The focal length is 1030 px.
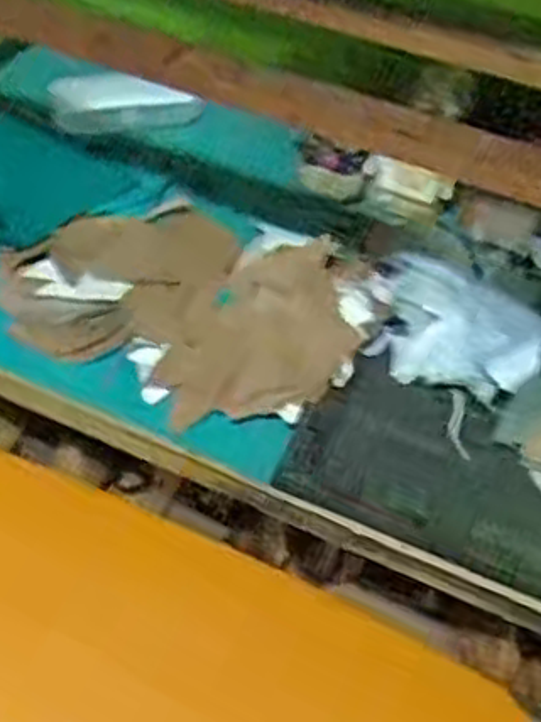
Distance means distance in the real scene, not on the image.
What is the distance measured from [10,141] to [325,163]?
303 mm

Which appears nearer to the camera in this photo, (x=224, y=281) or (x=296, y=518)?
(x=296, y=518)

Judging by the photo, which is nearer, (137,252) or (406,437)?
(406,437)

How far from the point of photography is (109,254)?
0.905 meters

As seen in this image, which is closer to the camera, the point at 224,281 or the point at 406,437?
the point at 406,437

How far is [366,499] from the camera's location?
79.7cm

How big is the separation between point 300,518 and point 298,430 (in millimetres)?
66

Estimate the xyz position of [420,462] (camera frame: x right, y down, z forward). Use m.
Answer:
(0.111, 0.075, 0.817)

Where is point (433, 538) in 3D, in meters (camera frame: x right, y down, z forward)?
(0.115, 0.126, 0.788)

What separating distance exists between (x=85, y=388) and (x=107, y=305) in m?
0.081

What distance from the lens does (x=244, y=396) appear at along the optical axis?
2.760 feet

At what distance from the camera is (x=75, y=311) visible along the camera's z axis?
0.865 meters

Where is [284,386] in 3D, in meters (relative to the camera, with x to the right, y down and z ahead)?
(0.010, 0.019, 0.839)

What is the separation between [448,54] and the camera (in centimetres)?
79.5

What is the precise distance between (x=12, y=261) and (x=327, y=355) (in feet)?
0.931

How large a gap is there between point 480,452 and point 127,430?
10.68 inches

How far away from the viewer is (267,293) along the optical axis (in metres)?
0.891

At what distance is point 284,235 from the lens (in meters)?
0.937

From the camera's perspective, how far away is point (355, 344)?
872mm

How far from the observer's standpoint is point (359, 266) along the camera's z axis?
924 mm

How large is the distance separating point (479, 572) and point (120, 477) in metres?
0.363
